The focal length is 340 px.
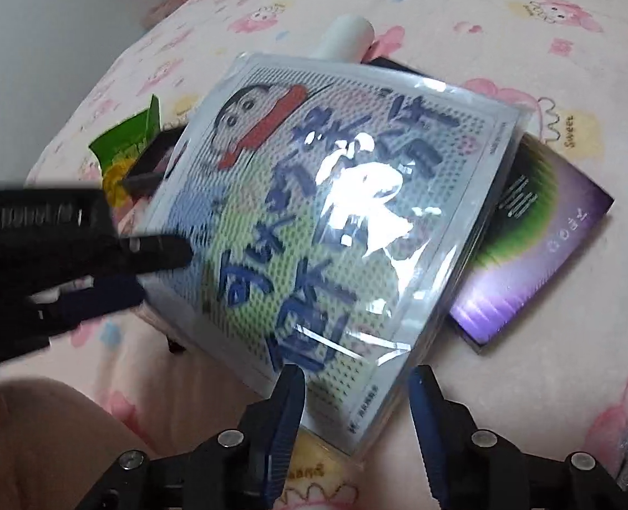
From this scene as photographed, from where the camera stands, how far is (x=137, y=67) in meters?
0.53

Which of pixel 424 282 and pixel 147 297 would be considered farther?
pixel 147 297

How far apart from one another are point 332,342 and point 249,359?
42 mm

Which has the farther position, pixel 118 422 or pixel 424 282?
pixel 118 422

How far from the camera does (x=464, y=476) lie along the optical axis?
5.8cm

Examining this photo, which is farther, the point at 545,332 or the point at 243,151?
the point at 243,151

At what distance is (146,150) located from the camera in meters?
0.26

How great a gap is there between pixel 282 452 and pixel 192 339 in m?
0.10

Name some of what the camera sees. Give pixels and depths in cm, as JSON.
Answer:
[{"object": "white roll", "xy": [344, 36], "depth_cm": 24.3}, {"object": "dark purple box", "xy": [533, 233], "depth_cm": 12.7}, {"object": "packet", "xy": [339, 205], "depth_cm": 14.4}]

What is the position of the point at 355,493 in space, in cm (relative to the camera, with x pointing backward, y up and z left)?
(-12.6, -10.6, -1.6)

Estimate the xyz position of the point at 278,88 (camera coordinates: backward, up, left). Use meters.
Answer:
(-0.178, 0.094, 0.022)

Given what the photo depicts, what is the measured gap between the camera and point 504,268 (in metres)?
0.13

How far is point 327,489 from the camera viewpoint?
13.2cm

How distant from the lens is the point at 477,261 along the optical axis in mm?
132

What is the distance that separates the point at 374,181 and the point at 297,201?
0.117 ft

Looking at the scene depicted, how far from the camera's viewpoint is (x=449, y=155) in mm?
131

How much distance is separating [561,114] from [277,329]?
0.673 feet

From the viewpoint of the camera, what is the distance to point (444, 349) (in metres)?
0.14
